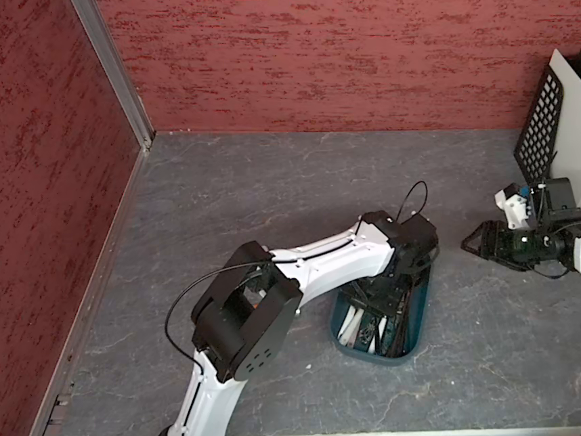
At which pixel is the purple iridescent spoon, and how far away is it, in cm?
(414, 275), 93.6 cm
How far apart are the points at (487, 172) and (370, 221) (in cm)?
56.9
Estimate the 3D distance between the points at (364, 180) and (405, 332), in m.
0.382
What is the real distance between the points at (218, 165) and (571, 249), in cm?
81.1
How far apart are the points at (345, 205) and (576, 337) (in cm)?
52.9
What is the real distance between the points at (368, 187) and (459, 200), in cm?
21.0
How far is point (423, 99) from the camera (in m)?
1.183
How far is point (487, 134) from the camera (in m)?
1.239
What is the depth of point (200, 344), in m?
0.560
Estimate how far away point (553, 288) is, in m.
0.972
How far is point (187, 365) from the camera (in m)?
0.866
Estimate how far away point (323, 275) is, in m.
0.569
